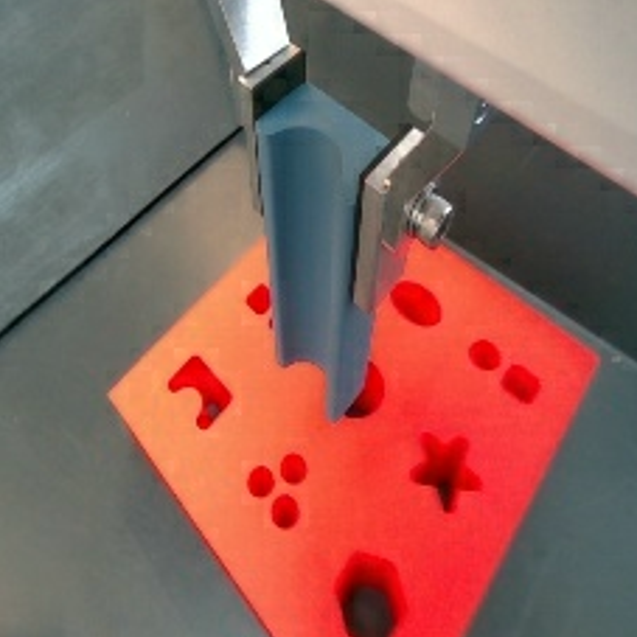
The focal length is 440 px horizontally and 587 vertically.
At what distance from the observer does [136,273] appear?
398 mm

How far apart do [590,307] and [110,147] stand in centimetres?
43.8

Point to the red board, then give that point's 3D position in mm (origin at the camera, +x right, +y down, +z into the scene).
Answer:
[374, 430], at (34, 51, 264)

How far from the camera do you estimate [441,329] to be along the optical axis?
0.976ft

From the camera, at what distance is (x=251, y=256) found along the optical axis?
33.6 cm

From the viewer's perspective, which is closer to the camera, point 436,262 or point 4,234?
point 436,262

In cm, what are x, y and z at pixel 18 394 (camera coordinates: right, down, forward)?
(-24.3, 4.6, 34.1)

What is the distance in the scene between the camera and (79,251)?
0.40 metres

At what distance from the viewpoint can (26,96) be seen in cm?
39.1

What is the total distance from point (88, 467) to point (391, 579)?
0.22m

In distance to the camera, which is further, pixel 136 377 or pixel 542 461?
pixel 136 377

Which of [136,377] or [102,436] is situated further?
[102,436]

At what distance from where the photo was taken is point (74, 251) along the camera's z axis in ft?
1.31

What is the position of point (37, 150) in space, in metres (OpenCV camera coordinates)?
(-0.259, -0.117, 0.391)

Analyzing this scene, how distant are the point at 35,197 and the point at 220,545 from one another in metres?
0.31

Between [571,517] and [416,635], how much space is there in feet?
0.45

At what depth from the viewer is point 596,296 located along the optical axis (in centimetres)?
33.4

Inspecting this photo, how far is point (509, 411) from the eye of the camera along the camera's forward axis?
0.878 feet
